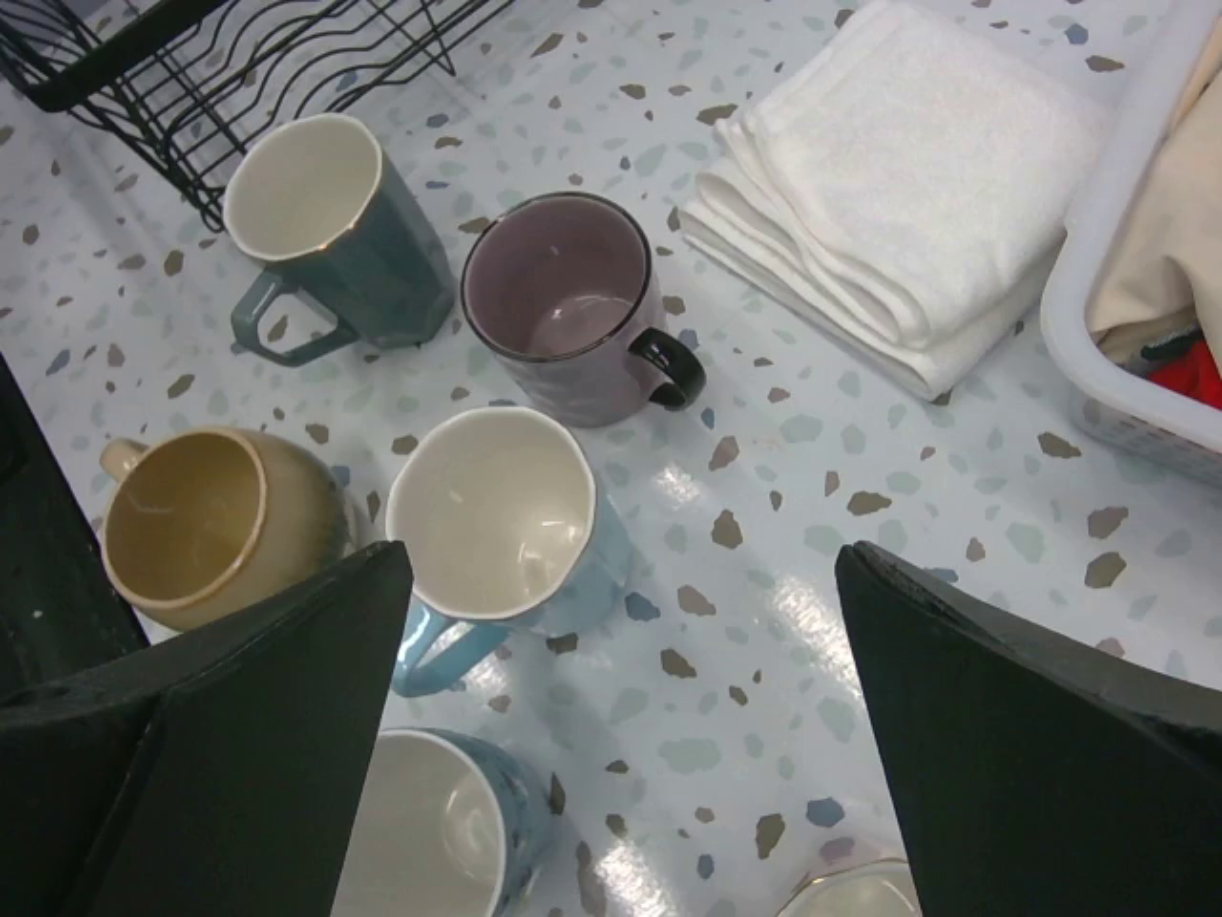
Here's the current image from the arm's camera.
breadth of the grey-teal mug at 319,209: 8.7 cm
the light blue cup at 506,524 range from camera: 34.6 cm
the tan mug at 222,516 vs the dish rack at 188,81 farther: the dish rack
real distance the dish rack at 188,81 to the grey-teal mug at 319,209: 29.2 cm
